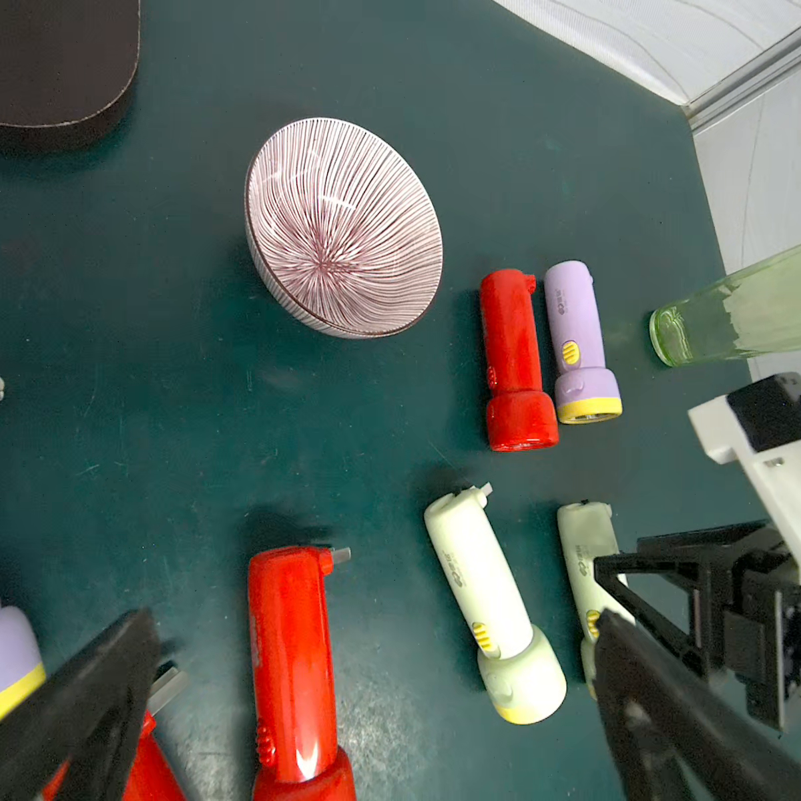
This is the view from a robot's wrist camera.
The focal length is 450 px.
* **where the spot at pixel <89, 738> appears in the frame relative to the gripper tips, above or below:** below
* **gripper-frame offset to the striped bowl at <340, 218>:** 2 centimeters left, 5 centimeters up, 22 centimeters forward
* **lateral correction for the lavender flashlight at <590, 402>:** 16 centimeters right
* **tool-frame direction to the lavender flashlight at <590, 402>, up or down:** down
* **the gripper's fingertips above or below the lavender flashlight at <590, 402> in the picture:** below
